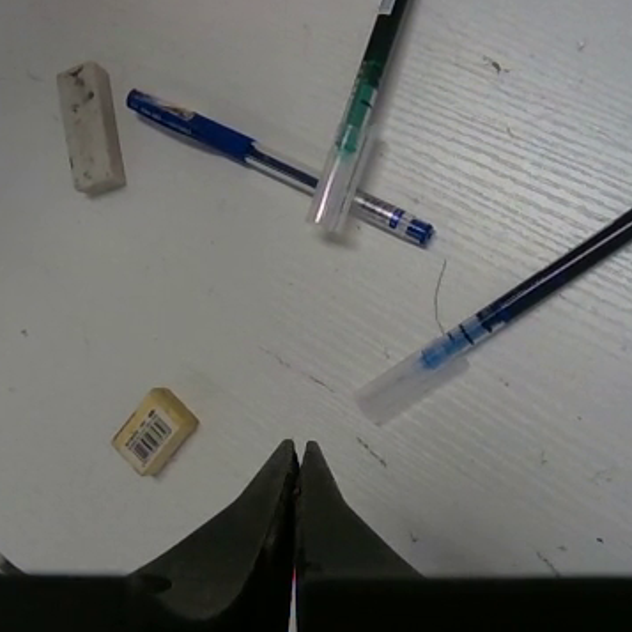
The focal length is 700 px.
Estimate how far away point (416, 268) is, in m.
0.268
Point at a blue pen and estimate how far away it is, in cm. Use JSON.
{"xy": [439, 360], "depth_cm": 26.2}
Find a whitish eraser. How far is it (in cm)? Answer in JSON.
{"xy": [85, 85], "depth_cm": 30.3}
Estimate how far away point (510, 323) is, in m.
0.257
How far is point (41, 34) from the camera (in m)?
0.323
